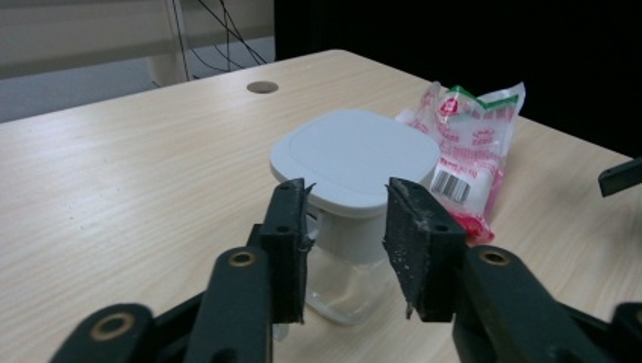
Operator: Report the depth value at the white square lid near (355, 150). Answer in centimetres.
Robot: The camera is separated from the white square lid near (355, 150) by 17.3 centimetres.
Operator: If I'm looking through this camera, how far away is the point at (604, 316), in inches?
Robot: Seen from the camera, the point at (604, 316) lies at a depth of 9.1 inches.
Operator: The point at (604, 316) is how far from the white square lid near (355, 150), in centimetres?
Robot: The actual distance between the white square lid near (355, 150) and the point at (604, 316) is close to 22.3 centimetres.
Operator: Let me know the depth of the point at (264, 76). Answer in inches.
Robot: The estimated depth of the point at (264, 76) from the camera is 21.8 inches.
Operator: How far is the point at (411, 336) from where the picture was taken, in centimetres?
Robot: In this image, the depth of the point at (411, 336) is roughly 21.1 centimetres.
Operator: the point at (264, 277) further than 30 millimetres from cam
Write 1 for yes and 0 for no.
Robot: 1
